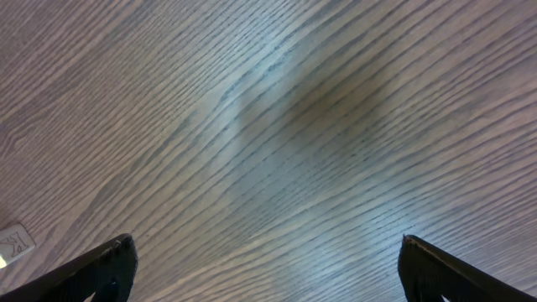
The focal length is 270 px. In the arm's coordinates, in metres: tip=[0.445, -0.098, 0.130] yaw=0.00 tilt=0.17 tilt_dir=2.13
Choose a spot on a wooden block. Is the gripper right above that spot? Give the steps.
Wooden block: pixel (18, 244)
Going straight down, the gripper lands at: (282, 146)
Gap right in the image ~ -0.262 m
Gap up in the image ~ -0.109 m
Image right, in the arm's axes = (cos(yaw), sin(yaw)) = (cos(0.00), sin(0.00)) = (1.000, 0.000)
Image up, in the arm's axes = (-sin(yaw), cos(yaw)) = (0.000, 1.000)
Move = gap right * image right + gap up * image up = -0.262 * (1.000, 0.000) + (-0.109) * (0.000, 1.000) = (-0.262, -0.109) m
New position = tip + move = (0.445, -0.098) + (-0.262, -0.109) = (0.183, -0.207) m
Distance to move = sqrt((-0.262)**2 + (-0.109)**2) = 0.284 m
Lined up (within 0.02 m)? 0.284 >= 0.02, so no
